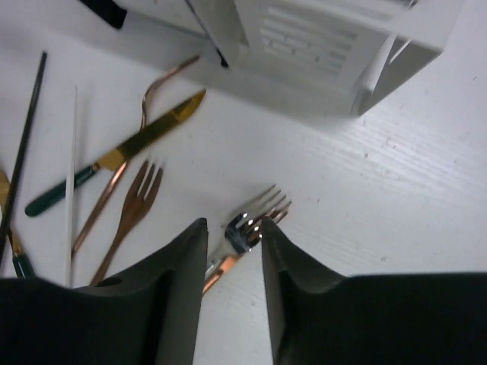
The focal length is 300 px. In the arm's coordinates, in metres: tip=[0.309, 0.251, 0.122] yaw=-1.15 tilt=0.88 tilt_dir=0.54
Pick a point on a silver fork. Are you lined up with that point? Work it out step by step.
Silver fork: pixel (242, 233)
Spot straight below the gripper: (255, 208)
Offset right in the image ≈ -0.010 m
Offset up in the image ≈ -0.021 m
Image right, in the arm's axes = (cos(yaw), sin(yaw)) = (cos(-1.15), sin(-1.15)) = (0.408, -0.913)
Image up, in the arm's axes = (-sin(yaw), cos(yaw)) = (0.913, 0.408)
Move = offset right × image right + offset up × image up = -0.010 × (0.408, -0.913) + (-0.021) × (0.913, 0.408) = (-0.023, 0.001) m
Target = tip + move = (0.309, 0.251) + (-0.023, 0.001) = (0.286, 0.252) m
Distance to move = √((-0.023)² + 0.001²) = 0.023 m
Lined up (within 0.02 m)? 0.023 ≥ 0.02, so no
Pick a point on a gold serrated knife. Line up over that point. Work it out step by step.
Gold serrated knife: pixel (175, 117)
Spot straight below the gripper: (255, 208)
Offset right in the image ≈ -0.062 m
Offset up in the image ≈ 0.074 m
Image right, in the arm's axes = (cos(yaw), sin(yaw)) = (cos(-1.15), sin(-1.15)) = (0.408, -0.913)
Image up, in the arm's axes = (-sin(yaw), cos(yaw)) = (0.913, 0.408)
Move = offset right × image right + offset up × image up = -0.062 × (0.408, -0.913) + 0.074 × (0.913, 0.408) = (0.042, 0.087) m
Target = tip + move = (0.309, 0.251) + (0.042, 0.087) = (0.351, 0.338) m
Distance to move = √(0.042² + 0.087²) = 0.097 m
Lined up already (within 0.02 m)? 0.097 ≥ 0.02, so no
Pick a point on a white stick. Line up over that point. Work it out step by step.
White stick: pixel (70, 178)
Spot straight below the gripper: (255, 208)
Offset right in the image ≈ -0.162 m
Offset up in the image ≈ 0.027 m
Image right, in the arm's axes = (cos(yaw), sin(yaw)) = (cos(-1.15), sin(-1.15)) = (0.408, -0.913)
Image up, in the arm's axes = (-sin(yaw), cos(yaw)) = (0.913, 0.408)
Move = offset right × image right + offset up × image up = -0.162 × (0.408, -0.913) + 0.027 × (0.913, 0.408) = (-0.041, 0.159) m
Target = tip + move = (0.309, 0.251) + (-0.041, 0.159) = (0.268, 0.410) m
Distance to move = √((-0.041)² + 0.159²) = 0.164 m
Lined up already (within 0.02 m)? 0.164 ≥ 0.02, so no
